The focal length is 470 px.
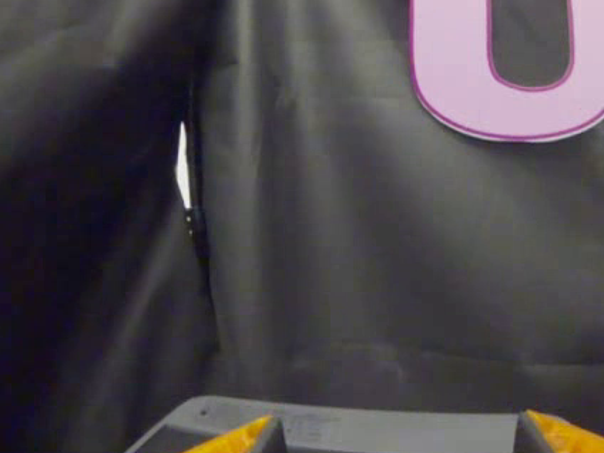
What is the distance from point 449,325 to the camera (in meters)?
0.585

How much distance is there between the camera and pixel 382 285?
60.7 centimetres

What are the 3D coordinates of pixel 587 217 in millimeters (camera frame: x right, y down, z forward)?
(348, -14, 497)

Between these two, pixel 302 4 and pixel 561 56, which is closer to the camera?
pixel 561 56

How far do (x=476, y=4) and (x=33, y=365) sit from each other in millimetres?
668

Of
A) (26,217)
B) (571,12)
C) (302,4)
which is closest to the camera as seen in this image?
(26,217)

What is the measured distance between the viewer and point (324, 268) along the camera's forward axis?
61.6cm

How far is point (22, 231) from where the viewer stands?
340 millimetres

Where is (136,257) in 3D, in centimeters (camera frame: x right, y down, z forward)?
(-19.0, 3.8, 50.5)

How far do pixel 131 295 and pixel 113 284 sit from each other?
0.029 meters

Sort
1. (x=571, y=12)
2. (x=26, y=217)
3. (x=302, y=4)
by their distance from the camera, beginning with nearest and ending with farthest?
(x=26, y=217) → (x=571, y=12) → (x=302, y=4)

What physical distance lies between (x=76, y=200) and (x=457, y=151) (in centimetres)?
43.7

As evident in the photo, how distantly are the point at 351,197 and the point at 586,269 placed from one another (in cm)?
32.4

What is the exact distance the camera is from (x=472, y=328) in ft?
1.883

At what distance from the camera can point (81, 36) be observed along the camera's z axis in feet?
1.119

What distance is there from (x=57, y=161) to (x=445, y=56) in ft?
1.496

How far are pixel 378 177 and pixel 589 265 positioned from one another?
303mm

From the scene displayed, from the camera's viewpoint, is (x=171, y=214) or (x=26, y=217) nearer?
(x=26, y=217)

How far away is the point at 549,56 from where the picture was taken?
475mm

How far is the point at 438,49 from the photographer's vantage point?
528 mm

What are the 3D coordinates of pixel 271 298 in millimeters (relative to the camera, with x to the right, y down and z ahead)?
(-39, 99, 559)

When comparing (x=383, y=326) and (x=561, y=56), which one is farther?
(x=383, y=326)

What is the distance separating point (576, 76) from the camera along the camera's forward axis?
18.27 inches
